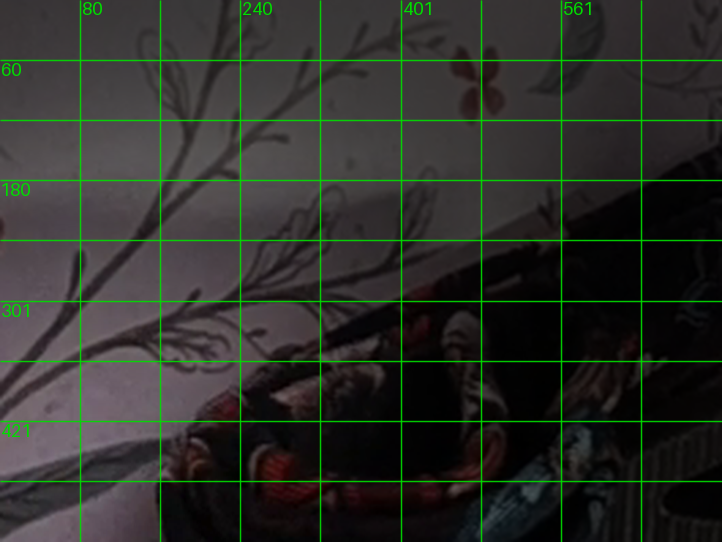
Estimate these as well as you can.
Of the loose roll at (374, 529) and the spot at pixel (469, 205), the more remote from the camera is the spot at pixel (469, 205).
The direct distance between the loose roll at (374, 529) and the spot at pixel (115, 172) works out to 5 centimeters.
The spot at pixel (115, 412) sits 10 centimeters from the camera.
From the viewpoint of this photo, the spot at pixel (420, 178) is 13 centimeters away.
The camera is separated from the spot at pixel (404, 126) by 13 centimeters.
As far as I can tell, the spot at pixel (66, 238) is 9 centimeters from the camera.
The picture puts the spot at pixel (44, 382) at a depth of 9 centimeters.
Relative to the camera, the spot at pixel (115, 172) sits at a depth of 10 centimeters.
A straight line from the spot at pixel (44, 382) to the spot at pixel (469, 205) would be 7 centimeters long.
